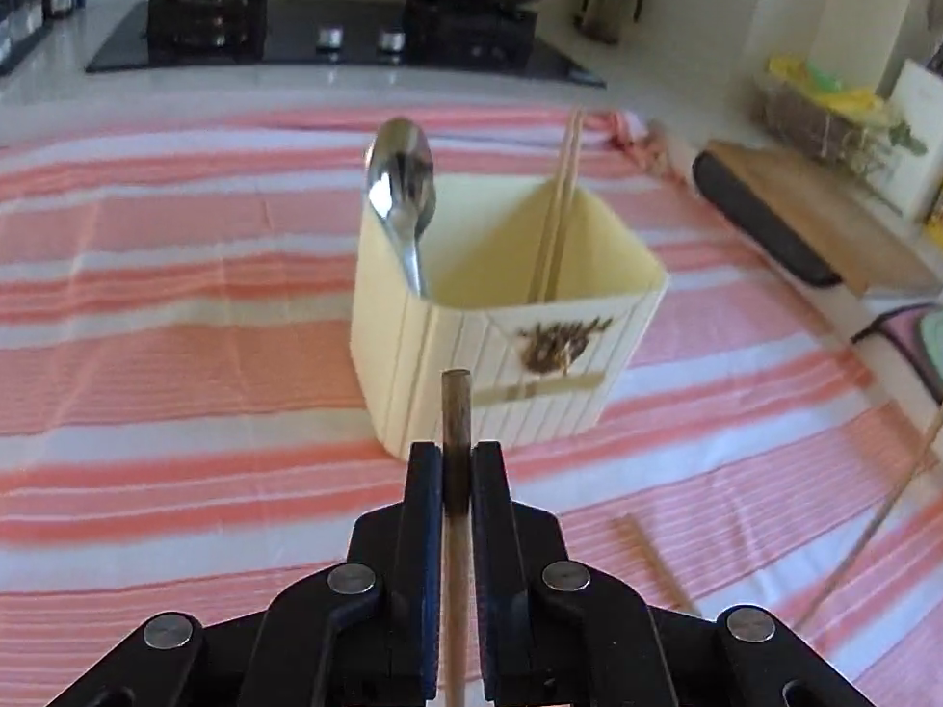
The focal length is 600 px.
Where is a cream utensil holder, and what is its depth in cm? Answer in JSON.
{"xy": [542, 364], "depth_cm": 32.4}
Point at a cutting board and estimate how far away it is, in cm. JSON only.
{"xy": [816, 199], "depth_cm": 65.2}
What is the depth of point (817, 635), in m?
0.290
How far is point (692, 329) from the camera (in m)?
0.510
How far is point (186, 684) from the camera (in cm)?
5.4
